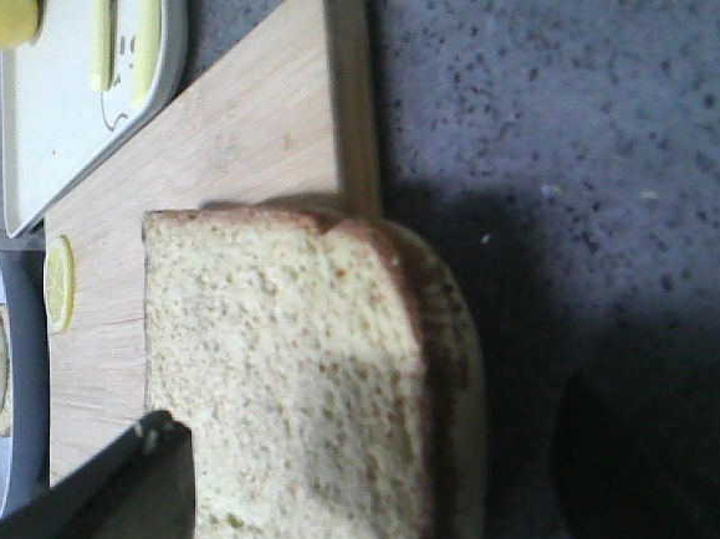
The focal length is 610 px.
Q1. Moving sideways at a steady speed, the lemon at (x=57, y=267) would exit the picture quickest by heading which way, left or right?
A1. left

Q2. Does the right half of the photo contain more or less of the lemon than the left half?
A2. less

